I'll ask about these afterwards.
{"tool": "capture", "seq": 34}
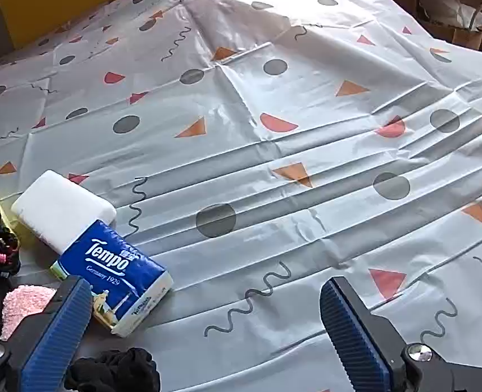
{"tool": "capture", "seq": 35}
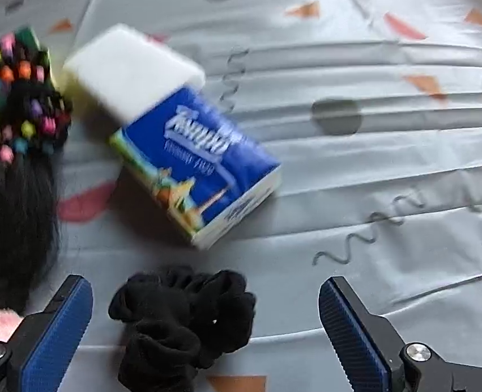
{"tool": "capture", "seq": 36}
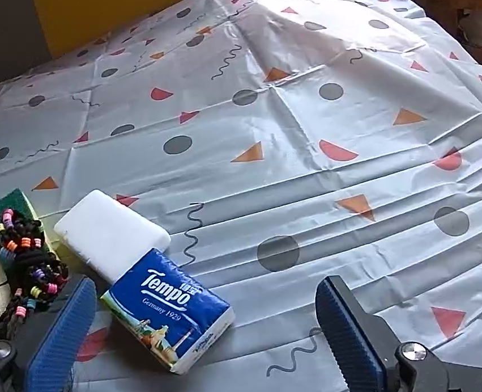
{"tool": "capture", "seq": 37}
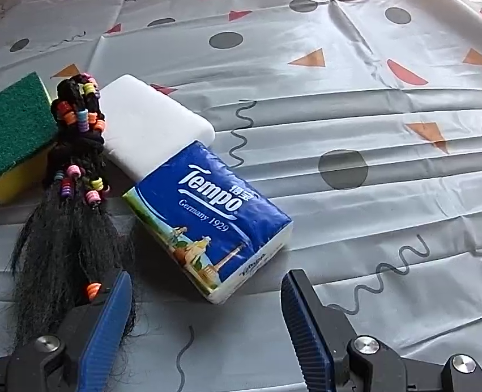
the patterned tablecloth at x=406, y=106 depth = 9 in
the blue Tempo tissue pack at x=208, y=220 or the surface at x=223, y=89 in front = the blue Tempo tissue pack at x=208, y=220
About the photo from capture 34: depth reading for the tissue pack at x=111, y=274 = 8 in
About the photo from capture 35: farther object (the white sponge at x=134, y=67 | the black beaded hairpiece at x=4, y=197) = the white sponge
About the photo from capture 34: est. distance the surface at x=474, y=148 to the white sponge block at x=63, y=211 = 14 in
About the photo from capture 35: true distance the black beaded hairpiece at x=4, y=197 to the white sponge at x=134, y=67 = 4 in
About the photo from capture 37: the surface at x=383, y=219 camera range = 7 in
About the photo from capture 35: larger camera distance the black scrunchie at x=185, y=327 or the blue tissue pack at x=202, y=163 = the blue tissue pack
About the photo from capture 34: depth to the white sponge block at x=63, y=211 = 10 in
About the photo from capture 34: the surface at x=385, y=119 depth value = 12 in
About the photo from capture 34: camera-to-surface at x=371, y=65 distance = 13 in
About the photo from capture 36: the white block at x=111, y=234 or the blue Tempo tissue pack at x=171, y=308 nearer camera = the blue Tempo tissue pack
